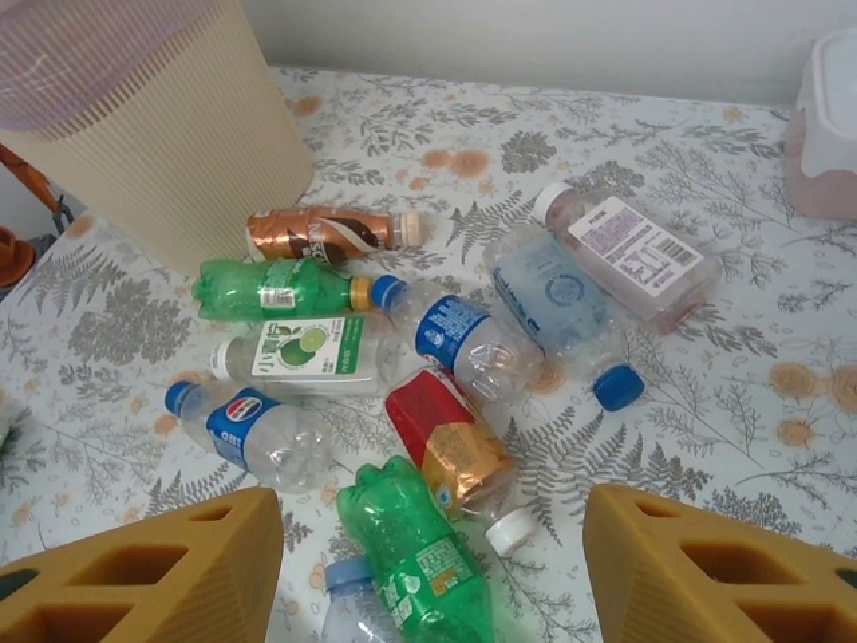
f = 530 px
- To slide the bin at <174, 121> toward the centre of the photo, which side of it should I push, left or right?
- Left
- Of the two sideways gaps around the bin at <174, 121>, is the gap to the left border the larger one?
- No
